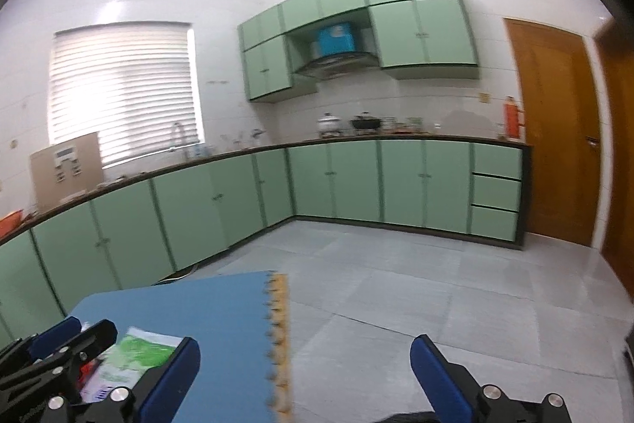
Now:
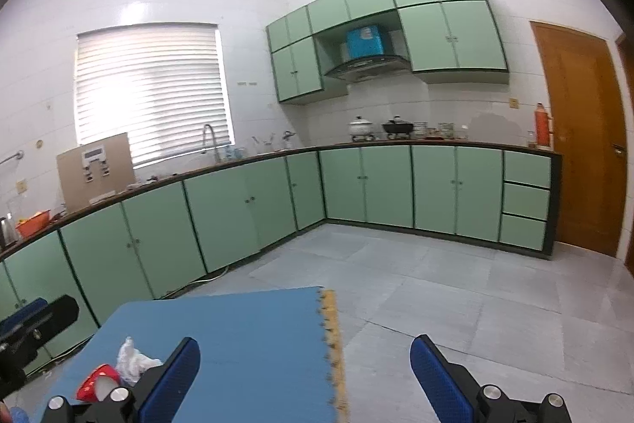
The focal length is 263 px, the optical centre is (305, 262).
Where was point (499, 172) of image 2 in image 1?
[467, 164]
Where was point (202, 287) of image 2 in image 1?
[169, 283]
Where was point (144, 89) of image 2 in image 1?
[116, 88]
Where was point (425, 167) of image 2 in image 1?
[392, 161]
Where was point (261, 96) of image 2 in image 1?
[231, 95]
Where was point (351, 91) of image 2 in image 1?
[320, 89]
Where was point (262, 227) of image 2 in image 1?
[230, 225]
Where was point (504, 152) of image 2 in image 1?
[472, 144]
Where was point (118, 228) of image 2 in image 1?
[87, 227]
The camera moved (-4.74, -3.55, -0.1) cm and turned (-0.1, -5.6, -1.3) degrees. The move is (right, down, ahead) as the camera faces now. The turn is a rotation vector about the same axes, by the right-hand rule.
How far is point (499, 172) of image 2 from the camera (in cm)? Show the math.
Match in image 1: (467, 164)
Lens distortion: too large to triangulate
Depth ≈ 138.7 cm
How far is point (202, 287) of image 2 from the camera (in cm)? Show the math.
Match in image 1: (169, 283)
Lens distortion: too large to triangulate
Depth ≈ 181.1 cm
